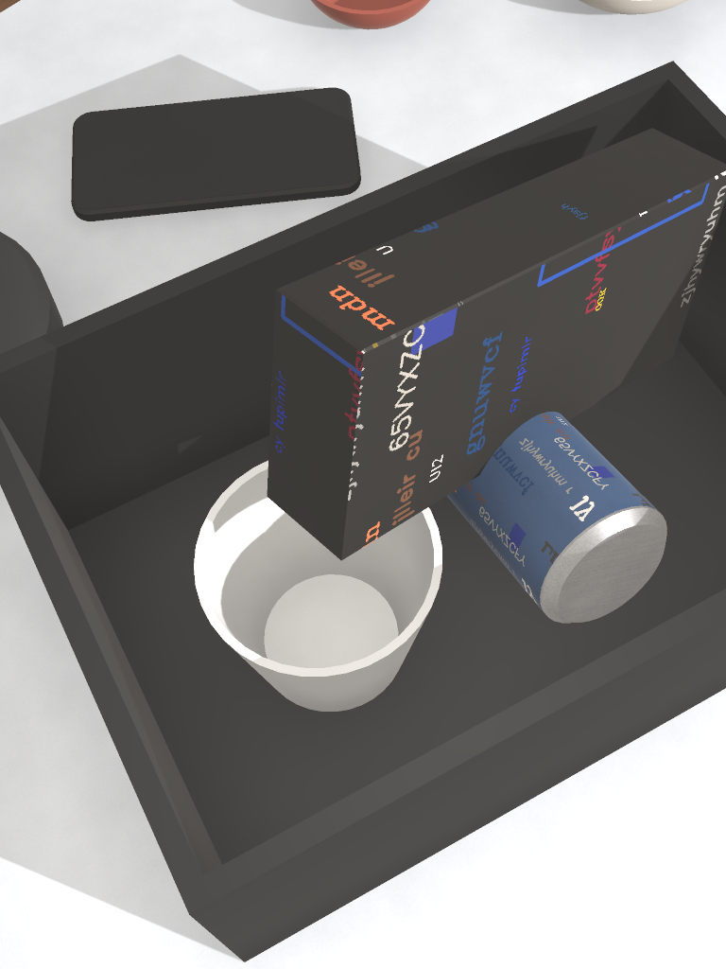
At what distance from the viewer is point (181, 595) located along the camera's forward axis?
1.592ft

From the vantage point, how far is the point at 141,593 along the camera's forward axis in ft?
1.595

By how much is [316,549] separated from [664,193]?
18.8 cm

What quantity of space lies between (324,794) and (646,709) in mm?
126

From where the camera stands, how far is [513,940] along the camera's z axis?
0.420 meters

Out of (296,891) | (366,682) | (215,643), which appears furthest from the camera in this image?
(215,643)

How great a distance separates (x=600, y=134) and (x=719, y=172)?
0.061 meters

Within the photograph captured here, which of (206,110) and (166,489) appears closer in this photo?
(166,489)

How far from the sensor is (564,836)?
0.437 meters

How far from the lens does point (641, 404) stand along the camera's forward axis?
1.709 feet

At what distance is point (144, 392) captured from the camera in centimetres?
44.9

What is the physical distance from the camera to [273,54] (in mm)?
638

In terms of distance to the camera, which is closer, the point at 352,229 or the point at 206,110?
the point at 352,229

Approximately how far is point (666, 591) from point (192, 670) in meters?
0.197

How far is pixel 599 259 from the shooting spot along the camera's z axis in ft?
1.276

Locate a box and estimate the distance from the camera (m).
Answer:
(480, 332), 0.361 m

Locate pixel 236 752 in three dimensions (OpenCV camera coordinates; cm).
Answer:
(-4.9, 10.5, 45.3)

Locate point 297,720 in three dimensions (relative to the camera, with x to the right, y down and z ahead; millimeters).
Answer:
(-26, 93, 458)
